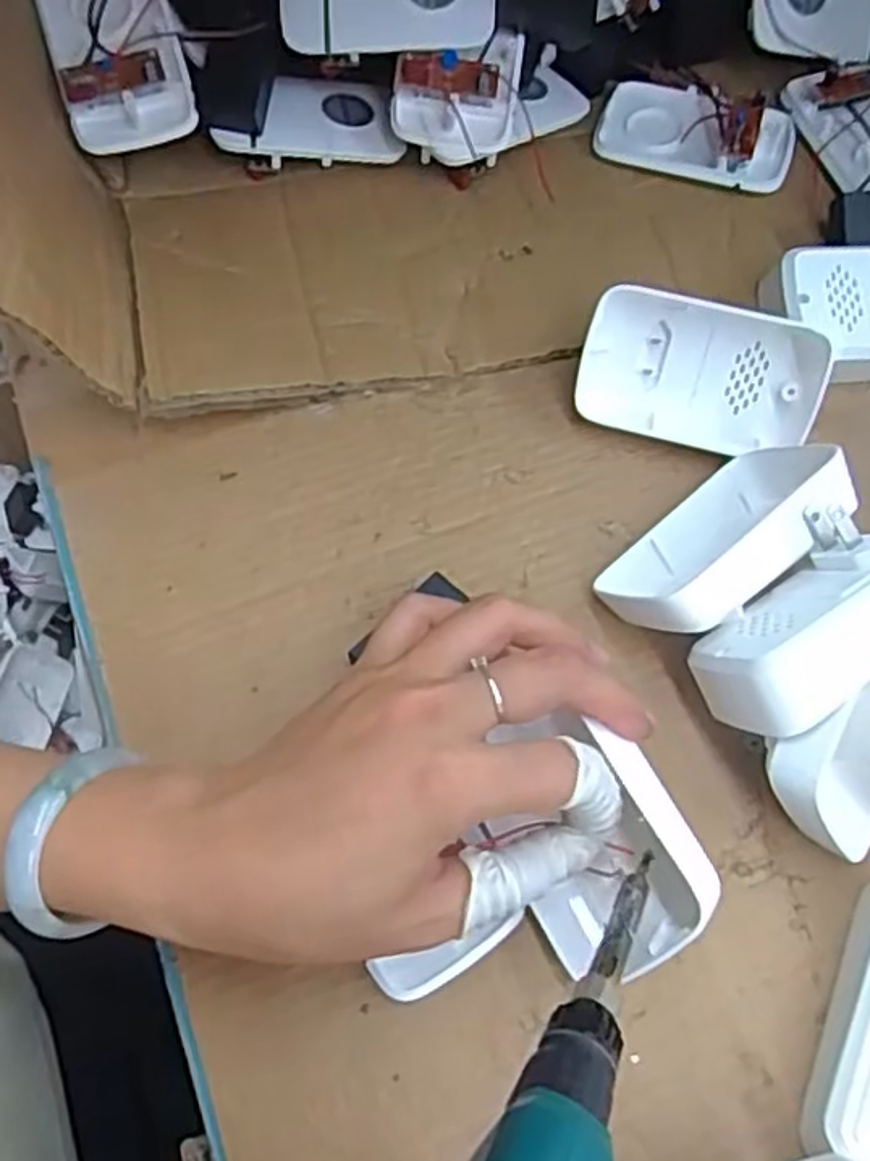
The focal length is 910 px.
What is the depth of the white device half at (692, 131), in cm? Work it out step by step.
Endpoints: (600, 114), (793, 157)
Actual size ≈ 10.0 cm
Apparent size = √((793 - 600)² + (157 - 114)²) = 198 px
Depth = focal length · actual size / apparent size = 910 · 10.0 / 198 = 46.0 cm
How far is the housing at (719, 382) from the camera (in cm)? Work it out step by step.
Endpoints: (582, 344), (823, 400)
Actual size ≈ 10.5 cm
Apparent size = √((823 - 582)² + (400 - 344)²) = 247 px
Depth = focal length · actual size / apparent size = 910 · 10.5 / 247 = 38.7 cm
